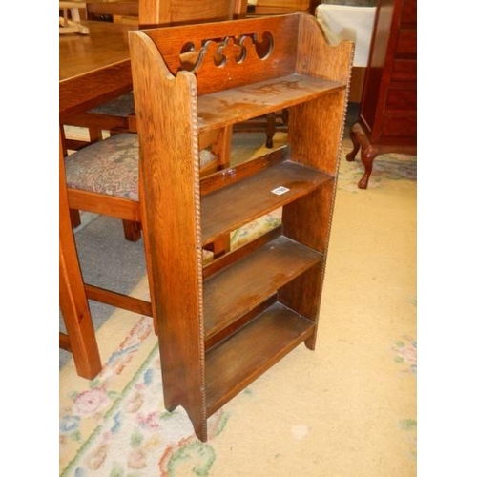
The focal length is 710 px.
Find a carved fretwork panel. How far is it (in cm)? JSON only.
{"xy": [232, 51], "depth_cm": 175.8}
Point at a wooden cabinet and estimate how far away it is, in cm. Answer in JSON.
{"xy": [201, 211], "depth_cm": 184.7}
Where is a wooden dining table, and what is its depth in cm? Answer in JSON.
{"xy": [82, 93], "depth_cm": 190.7}
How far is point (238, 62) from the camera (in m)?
1.785
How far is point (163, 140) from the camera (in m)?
1.672
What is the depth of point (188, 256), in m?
1.737
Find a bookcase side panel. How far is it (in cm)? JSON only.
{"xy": [173, 220], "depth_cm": 174.1}
